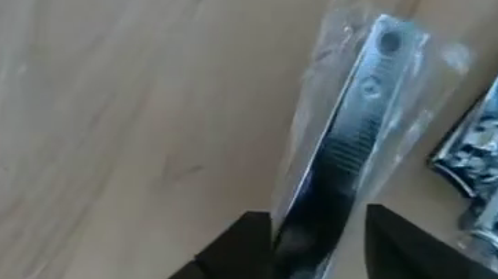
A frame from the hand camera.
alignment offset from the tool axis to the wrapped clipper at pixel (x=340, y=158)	Right 0.6 cm and up 1.3 cm
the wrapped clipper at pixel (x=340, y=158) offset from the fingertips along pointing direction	0.8 cm
